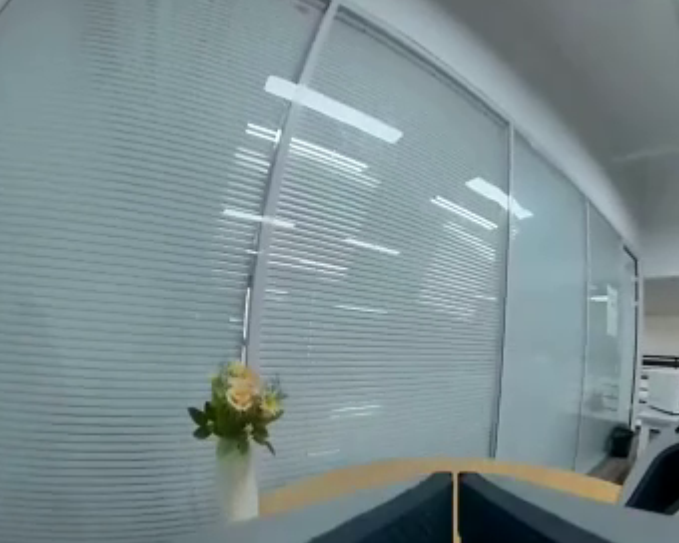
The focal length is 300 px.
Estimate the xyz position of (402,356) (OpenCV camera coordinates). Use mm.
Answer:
(210, 296, 1018)

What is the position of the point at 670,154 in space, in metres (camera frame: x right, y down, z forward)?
(3.355, -1.544, 1.960)

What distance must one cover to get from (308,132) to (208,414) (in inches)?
33.26

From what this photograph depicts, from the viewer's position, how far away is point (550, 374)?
1.388 m

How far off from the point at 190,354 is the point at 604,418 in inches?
118.39

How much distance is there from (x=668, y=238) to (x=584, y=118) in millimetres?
2185

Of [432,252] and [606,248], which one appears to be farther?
[606,248]

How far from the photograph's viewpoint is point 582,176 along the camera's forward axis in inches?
73.65

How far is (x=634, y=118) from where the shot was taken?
191.1cm

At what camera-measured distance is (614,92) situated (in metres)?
1.809

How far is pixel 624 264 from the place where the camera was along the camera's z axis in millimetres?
2259

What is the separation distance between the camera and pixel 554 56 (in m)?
1.775

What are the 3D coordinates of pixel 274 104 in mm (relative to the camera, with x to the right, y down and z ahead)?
(-224, -518, 961)

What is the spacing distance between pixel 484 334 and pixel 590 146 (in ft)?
7.481

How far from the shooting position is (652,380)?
41.15 inches

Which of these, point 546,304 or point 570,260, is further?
point 570,260

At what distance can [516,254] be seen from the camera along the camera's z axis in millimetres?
1356

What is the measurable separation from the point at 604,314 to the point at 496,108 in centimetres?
192.1

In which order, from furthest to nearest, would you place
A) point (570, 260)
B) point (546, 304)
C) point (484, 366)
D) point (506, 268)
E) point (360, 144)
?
point (570, 260), point (546, 304), point (506, 268), point (484, 366), point (360, 144)

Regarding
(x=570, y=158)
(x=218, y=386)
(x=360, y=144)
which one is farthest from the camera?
(x=570, y=158)

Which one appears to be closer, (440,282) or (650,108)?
(440,282)

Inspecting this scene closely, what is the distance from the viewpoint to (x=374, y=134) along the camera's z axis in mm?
1095

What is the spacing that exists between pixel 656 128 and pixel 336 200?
3.368 m
